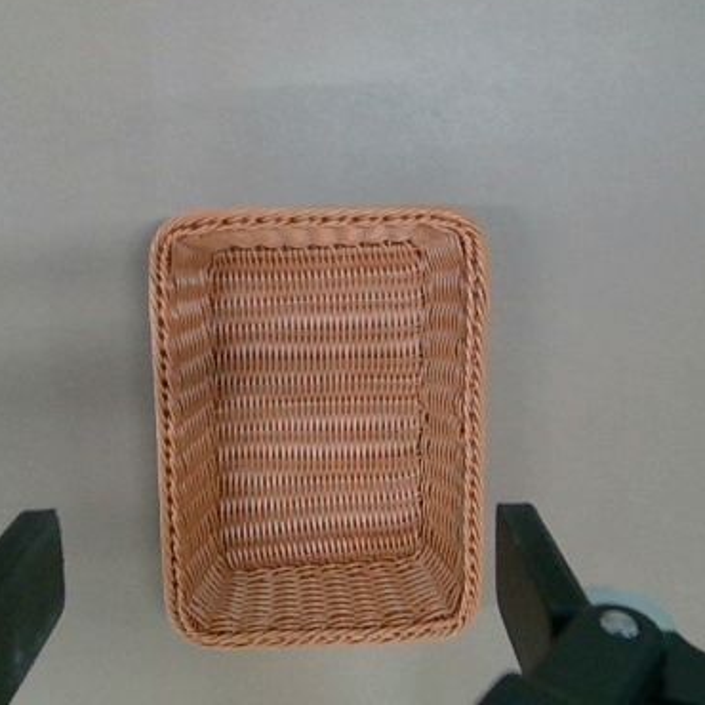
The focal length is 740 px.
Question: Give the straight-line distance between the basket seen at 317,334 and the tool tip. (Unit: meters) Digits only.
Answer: 0.428

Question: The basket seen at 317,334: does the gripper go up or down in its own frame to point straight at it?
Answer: down

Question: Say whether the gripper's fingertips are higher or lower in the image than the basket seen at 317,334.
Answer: lower

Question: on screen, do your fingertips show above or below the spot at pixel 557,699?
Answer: above

